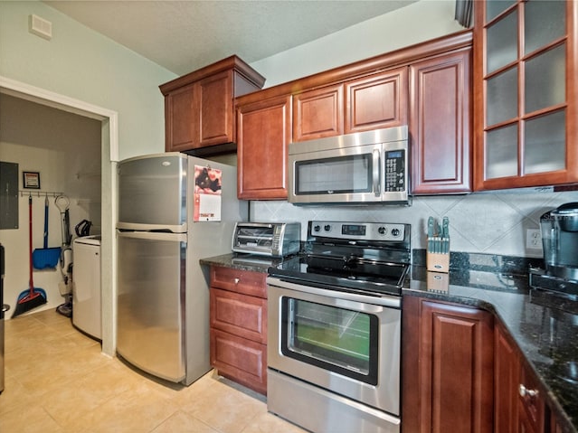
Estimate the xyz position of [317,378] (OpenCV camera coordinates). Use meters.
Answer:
(0.16, 0.90, 1.42)

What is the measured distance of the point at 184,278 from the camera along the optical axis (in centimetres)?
177

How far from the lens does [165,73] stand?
255cm

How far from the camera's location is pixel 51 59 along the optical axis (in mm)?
1784

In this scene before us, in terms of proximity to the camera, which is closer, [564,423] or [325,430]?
[564,423]

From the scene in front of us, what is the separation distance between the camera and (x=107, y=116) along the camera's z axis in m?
2.09

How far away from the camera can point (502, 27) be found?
3.95ft

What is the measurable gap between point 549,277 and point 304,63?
2.17m

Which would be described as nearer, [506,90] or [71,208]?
[506,90]

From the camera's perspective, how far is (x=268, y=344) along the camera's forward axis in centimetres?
158

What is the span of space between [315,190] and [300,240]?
551 millimetres

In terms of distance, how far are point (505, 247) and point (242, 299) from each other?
1.64 m

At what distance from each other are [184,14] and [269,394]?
2.67 meters

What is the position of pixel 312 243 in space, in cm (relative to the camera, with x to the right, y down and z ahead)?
(18, 21, 197)

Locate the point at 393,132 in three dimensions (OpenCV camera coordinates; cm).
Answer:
(60, -48, 145)

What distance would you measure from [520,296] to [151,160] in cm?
224

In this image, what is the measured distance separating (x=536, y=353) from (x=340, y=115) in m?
1.48

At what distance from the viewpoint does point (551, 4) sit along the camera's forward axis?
1025 millimetres

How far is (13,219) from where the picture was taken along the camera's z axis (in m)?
3.00

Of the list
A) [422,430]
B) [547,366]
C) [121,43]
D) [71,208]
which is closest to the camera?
[547,366]

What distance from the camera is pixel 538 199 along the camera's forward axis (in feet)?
4.66

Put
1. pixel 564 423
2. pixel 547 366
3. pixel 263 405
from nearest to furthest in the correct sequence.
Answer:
pixel 564 423 < pixel 547 366 < pixel 263 405

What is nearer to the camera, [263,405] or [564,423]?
[564,423]
